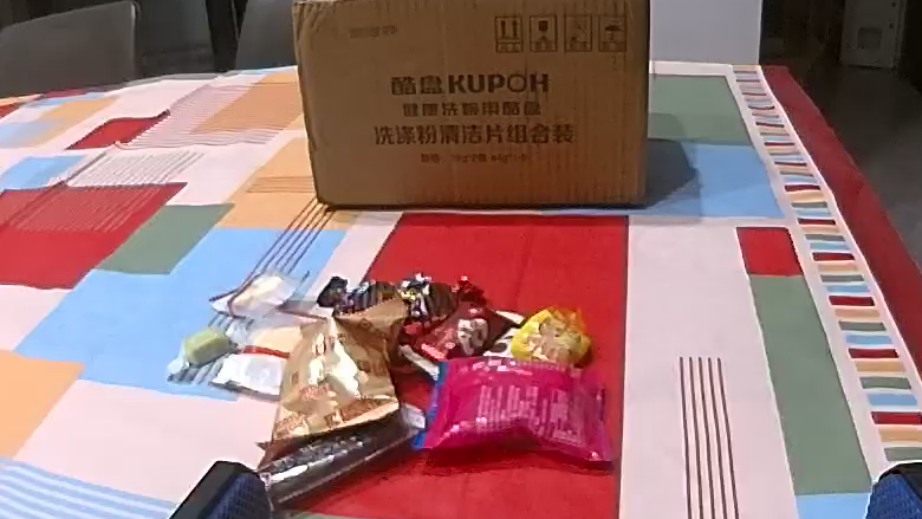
* **the pink packet depth (from camera):** 12 inches
* **the pink packet len:** 3 inches
* **the cardboard box at pixel [488, 88] depth estimate:** 18 inches
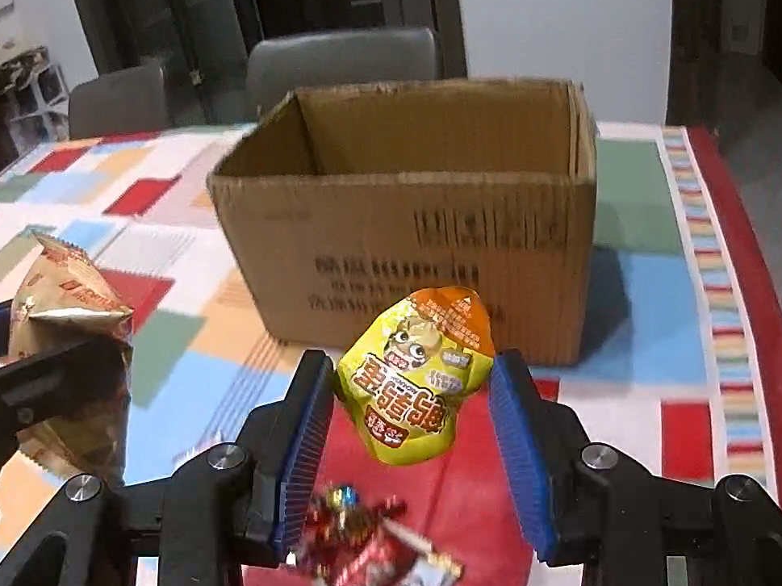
* **the cardboard box at pixel [365, 194] depth (from camera):** 10 inches
* **the yellow snack pouch at pixel [405, 380] depth estimate:** 4 inches
